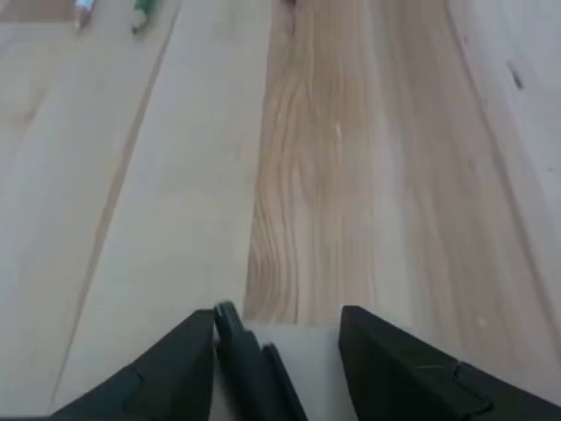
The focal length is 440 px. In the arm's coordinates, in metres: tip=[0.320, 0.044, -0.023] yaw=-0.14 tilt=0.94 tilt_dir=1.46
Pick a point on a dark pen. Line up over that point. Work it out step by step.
Dark pen: pixel (256, 375)
Where the gripper would land: (279, 326)
Error right in the image ≈ -0.006 m
Error up in the image ≈ -0.014 m
Image right, in the arm's axes = (cos(yaw), sin(yaw)) = (cos(-0.14), sin(-0.14)) = (0.990, -0.140)
Image up, in the arm's axes = (-sin(yaw), cos(yaw)) = (0.140, 0.990)
Move = error right · image right + error up · image up = -0.006 · (0.990, -0.140) + (-0.014) · (0.140, 0.990) = (-0.008, -0.013) m
Goal = tip + move = (0.320, 0.044) + (-0.008, -0.013) = (0.312, 0.031) m
Length of the move = √((-0.008)² + (-0.013)²) = 0.015 m
Lined up before moving (within 0.02 m)? 0.015 < 0.02, so yes
